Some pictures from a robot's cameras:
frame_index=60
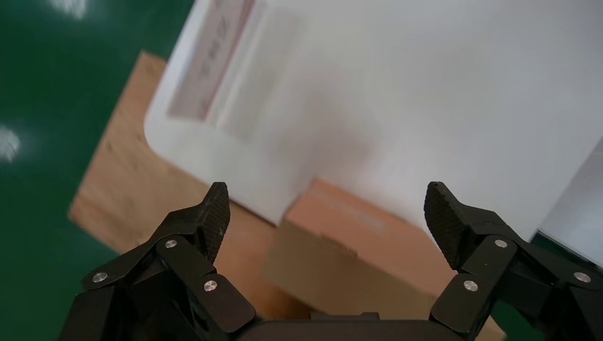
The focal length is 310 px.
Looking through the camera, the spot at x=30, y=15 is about 42.7 cm away.
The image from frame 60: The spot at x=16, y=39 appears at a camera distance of 43.4 cm.
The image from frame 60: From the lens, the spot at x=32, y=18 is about 42.8 cm away.
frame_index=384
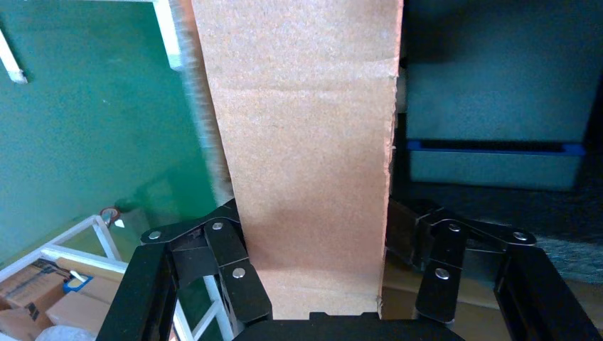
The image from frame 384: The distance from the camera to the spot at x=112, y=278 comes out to 112.2 cm.
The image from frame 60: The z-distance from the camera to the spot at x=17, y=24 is 43.0 cm.
